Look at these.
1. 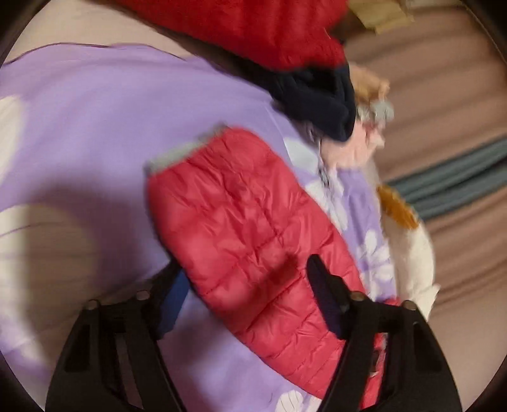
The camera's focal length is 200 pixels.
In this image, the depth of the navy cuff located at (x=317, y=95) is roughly 23.2 centimeters.
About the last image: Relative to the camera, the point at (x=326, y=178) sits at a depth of 33.3 centimeters.
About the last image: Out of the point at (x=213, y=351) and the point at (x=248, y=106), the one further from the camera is the point at (x=248, y=106).
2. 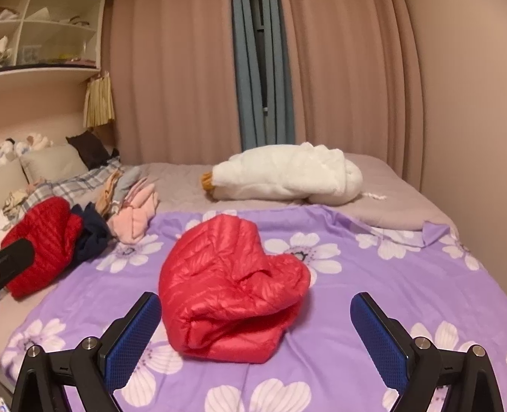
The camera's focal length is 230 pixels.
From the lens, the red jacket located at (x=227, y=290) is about 35.5 centimeters away.
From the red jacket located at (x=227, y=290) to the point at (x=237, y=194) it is 55.2 centimeters.
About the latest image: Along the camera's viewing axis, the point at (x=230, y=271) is 41.1 centimeters out.
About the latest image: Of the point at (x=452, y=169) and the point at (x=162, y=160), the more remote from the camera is the point at (x=162, y=160).
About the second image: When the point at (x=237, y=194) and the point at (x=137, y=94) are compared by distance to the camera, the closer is the point at (x=237, y=194).
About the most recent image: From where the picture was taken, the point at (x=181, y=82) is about 141.0 centimeters away.
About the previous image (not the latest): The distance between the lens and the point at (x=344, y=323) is 6.5 centimeters.
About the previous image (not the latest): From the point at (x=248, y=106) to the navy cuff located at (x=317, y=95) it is 11.2 centimeters.
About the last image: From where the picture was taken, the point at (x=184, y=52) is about 132.9 centimeters away.
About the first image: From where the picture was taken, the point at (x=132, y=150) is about 9.3 centimeters away.
